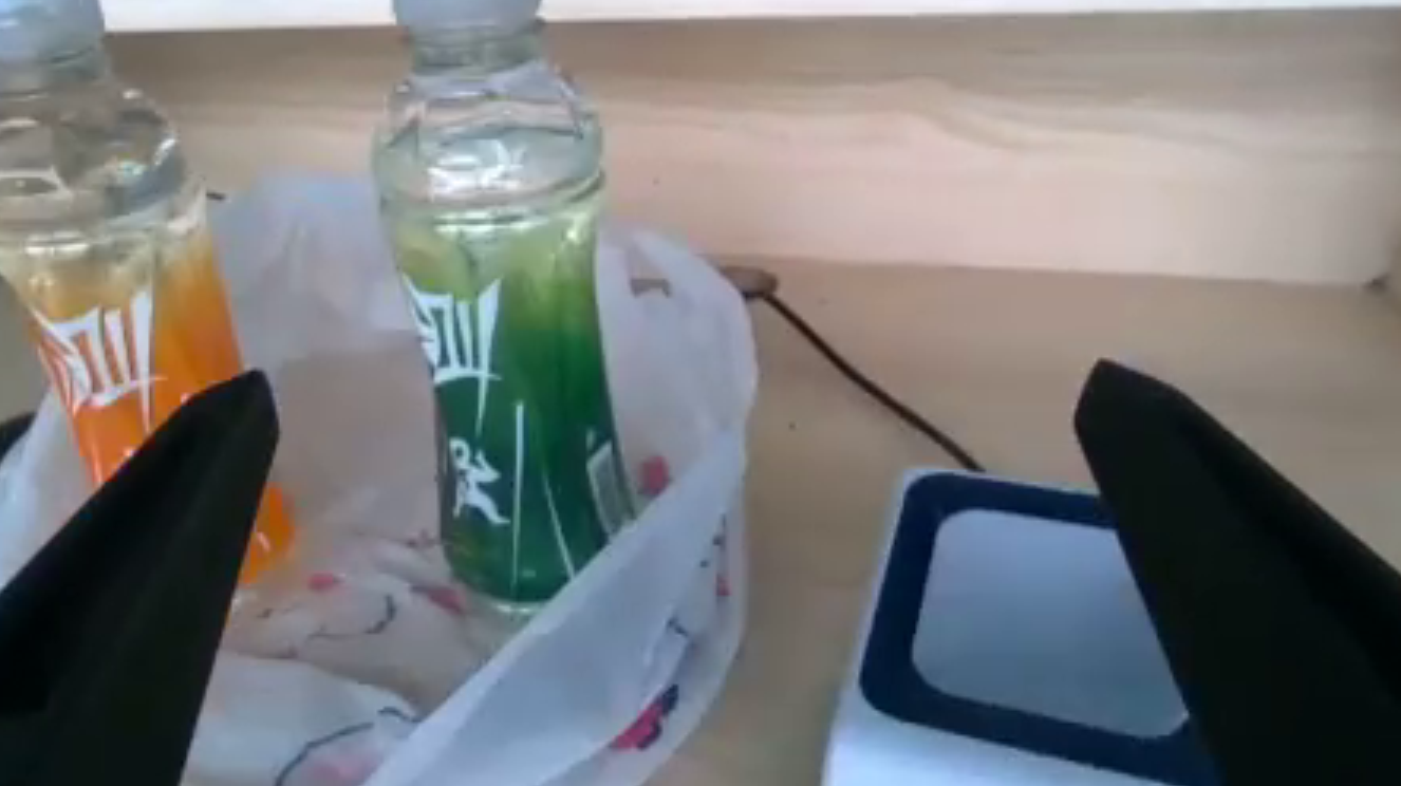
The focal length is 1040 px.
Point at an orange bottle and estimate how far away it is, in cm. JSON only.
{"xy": [106, 286], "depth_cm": 33.6}
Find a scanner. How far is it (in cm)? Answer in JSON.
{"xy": [1041, 730], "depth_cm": 27.3}
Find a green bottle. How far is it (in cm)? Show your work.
Pixel: (502, 286)
Edges: (396, 261), (595, 244)
Apparent size = sqrt((595 - 396)**2 + (261 - 244)**2) = 200 px
True size ~ 6.3 cm
Depth = focal length * true size / apparent size = 1040 * 6.3 / 200 = 32.8 cm
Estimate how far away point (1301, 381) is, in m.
0.52
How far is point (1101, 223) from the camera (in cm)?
60.7
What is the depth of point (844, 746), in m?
0.28
